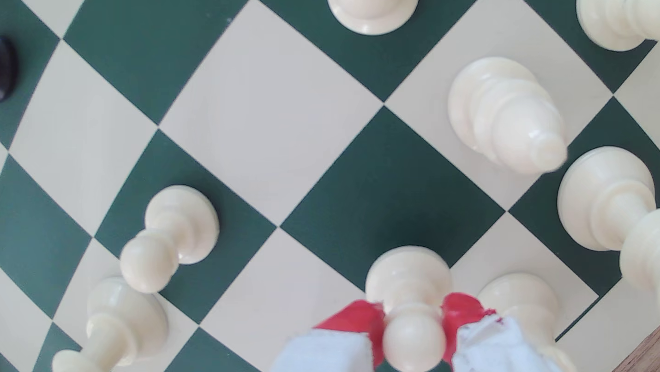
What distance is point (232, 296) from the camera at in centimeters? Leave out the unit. 13.8
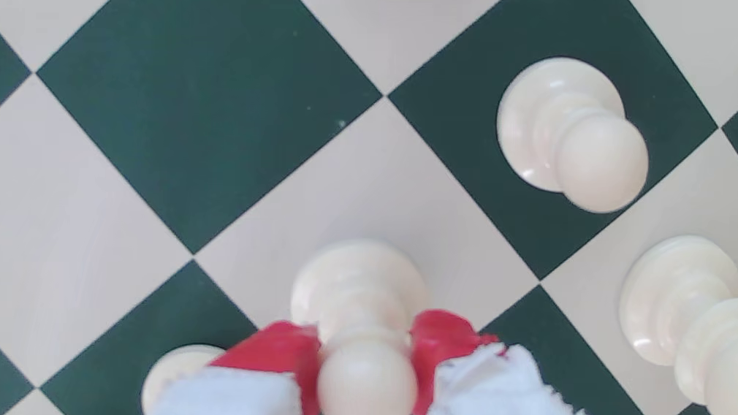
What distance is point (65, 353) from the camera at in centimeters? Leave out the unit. 13.7
